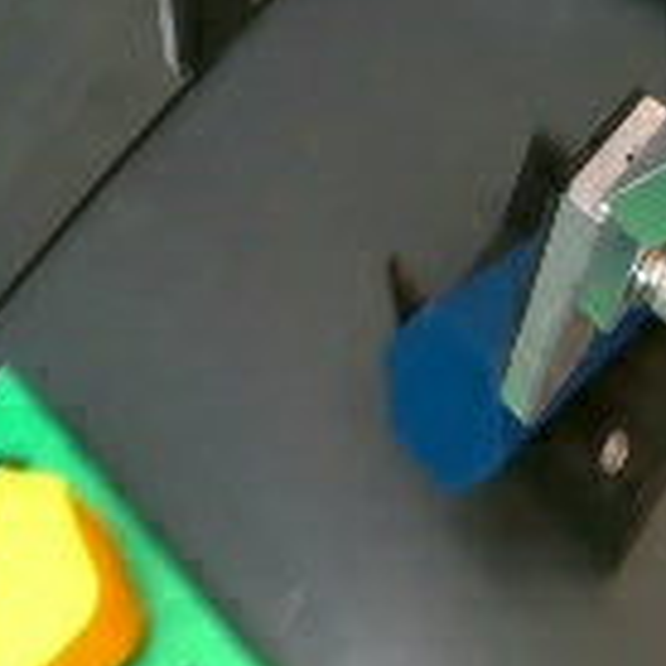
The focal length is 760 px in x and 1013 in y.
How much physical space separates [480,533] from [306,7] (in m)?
0.280

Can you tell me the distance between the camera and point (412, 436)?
10.42 inches

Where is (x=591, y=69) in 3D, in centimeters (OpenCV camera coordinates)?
(14.5, -11.1, 42.8)

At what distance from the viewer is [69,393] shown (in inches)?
16.49

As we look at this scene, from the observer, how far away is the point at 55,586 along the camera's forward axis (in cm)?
26.9

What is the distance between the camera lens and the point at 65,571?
0.886 feet

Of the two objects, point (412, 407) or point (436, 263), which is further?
point (436, 263)

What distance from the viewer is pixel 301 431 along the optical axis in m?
0.383

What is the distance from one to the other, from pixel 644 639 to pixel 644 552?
28 mm

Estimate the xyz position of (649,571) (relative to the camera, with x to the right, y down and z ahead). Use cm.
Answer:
(13.5, 7.7, 32.8)

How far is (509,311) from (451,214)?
16.4 centimetres

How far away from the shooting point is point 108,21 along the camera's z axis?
453 mm

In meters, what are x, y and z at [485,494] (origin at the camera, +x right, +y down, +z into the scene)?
(0.070, 0.056, 0.354)

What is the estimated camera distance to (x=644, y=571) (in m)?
0.328

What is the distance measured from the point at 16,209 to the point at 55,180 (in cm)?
2.6

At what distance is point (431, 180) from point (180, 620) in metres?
0.223

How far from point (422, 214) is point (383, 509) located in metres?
0.126

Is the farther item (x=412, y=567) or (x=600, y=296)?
(x=412, y=567)

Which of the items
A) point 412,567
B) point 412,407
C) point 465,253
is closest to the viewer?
point 412,407

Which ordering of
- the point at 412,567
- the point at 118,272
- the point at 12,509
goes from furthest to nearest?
the point at 118,272 → the point at 412,567 → the point at 12,509

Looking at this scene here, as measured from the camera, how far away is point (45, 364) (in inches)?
16.88

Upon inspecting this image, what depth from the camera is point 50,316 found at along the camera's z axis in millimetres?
441

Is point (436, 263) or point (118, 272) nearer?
point (436, 263)
